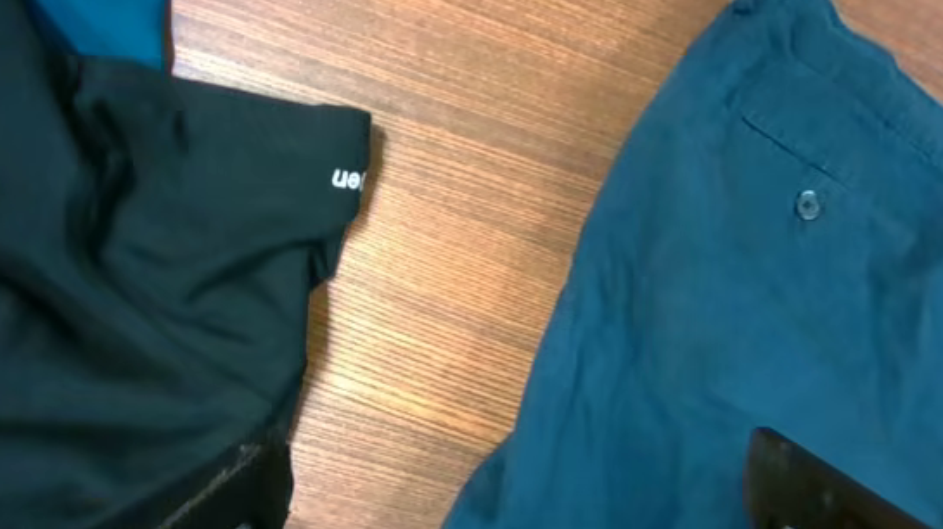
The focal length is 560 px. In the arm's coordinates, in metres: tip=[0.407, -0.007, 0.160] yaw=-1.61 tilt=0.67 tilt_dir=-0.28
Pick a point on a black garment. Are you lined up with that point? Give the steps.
Black garment: at (161, 204)
Spot straight below the gripper: (450, 396)
Gap right in the picture ≈ -0.127 m
Gap up in the picture ≈ 0.079 m
Picture right, in the arm's axes = (cos(yaw), sin(yaw)) = (cos(-1.61), sin(-1.61)) = (-0.039, -0.999)
Picture up, in the arm's axes = (-sin(yaw), cos(yaw)) = (0.999, -0.039)
Move = gap right × picture right + gap up × picture up = -0.127 × (-0.039, -0.999) + 0.079 × (0.999, -0.039) = (0.084, 0.124) m
New position = tip + move = (0.407, -0.007) + (0.084, 0.124) = (0.491, 0.117) m
Distance to move = √(0.084² + 0.124²) = 0.150 m
Lined up (within 0.02 m)? 0.150 ≥ 0.02, so no
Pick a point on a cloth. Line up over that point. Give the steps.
Cloth: at (819, 291)
Spot straight below the gripper: (450, 396)
Gap right in the picture ≈ 0.184 m
Gap up in the picture ≈ 0.053 m
Picture right, in the arm's axes = (cos(yaw), sin(yaw)) = (cos(-1.61), sin(-1.61)) = (-0.039, -0.999)
Picture up, in the arm's axes = (-sin(yaw), cos(yaw)) = (0.999, -0.039)
Move = gap right × picture right + gap up × picture up = 0.184 × (-0.039, -0.999) + 0.053 × (0.999, -0.039) = (0.046, -0.186) m
New position = tip + move = (0.407, -0.007) + (0.046, -0.186) = (0.453, -0.193) m
Distance to move = √(0.046² + (-0.186)²) = 0.192 m
Lined up to begin with (within 0.02 m)? 0.192 ≥ 0.02, so no
